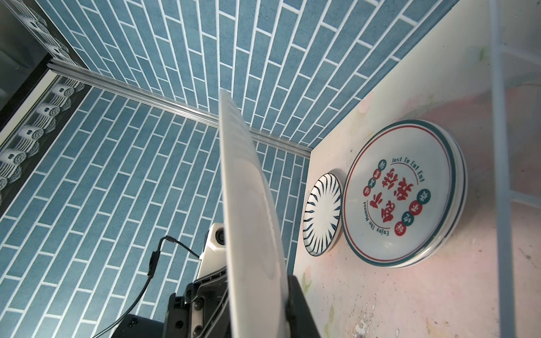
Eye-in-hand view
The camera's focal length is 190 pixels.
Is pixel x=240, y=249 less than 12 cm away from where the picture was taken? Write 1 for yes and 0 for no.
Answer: 1
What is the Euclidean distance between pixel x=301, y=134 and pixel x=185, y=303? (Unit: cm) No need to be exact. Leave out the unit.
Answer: 64
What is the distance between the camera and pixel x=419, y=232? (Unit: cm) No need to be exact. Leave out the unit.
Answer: 23
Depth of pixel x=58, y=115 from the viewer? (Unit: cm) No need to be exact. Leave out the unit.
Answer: 63
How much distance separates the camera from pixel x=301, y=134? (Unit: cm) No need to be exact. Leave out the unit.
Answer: 73
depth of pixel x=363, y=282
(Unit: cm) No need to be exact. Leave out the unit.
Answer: 32
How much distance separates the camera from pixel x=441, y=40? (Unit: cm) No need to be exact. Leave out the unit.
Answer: 30
